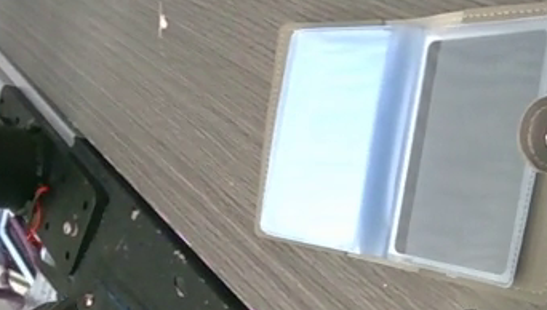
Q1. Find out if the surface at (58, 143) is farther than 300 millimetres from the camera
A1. Yes

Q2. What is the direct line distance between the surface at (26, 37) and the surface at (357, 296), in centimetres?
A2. 42.0 centimetres

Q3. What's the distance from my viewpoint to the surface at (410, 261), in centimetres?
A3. 26.9 centimetres

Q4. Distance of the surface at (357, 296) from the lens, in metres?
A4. 0.301 metres

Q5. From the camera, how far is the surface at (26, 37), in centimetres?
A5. 60.1 centimetres

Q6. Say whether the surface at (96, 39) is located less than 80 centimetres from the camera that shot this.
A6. Yes

